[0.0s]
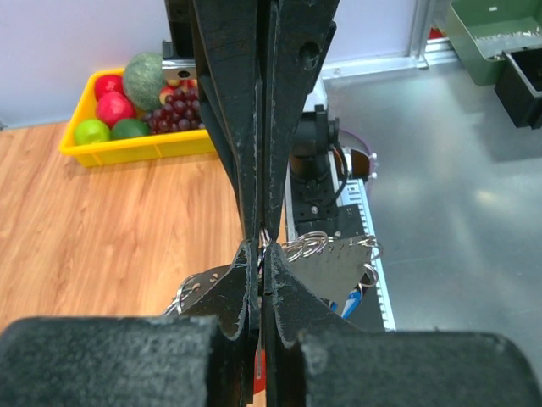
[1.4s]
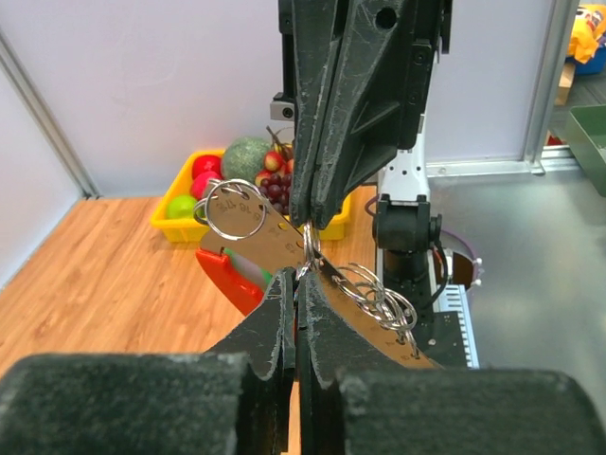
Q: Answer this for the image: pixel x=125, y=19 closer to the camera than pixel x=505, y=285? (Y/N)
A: N.
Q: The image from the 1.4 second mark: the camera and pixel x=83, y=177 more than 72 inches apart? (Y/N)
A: N.
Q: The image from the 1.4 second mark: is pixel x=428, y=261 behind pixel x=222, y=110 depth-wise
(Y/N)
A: N.
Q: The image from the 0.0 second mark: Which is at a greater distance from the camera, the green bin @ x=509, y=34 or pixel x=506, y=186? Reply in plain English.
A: The green bin @ x=509, y=34 is more distant.
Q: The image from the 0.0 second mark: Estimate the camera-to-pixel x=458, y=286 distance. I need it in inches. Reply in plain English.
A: Roughly 19.2 inches.
